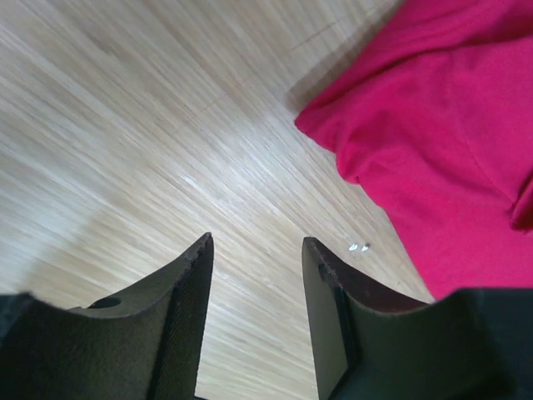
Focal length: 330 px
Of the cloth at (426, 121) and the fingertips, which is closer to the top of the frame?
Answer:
The cloth at (426, 121) is closer to the top edge than the fingertips.
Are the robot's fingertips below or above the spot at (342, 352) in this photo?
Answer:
The robot's fingertips appear above the spot at (342, 352) in the photo.
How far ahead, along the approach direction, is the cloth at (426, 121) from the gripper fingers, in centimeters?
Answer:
7.7 cm from the fingertips.
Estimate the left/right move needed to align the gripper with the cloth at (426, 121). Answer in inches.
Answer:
Roughly 3.9 in to the right for the cloth at (426, 121).
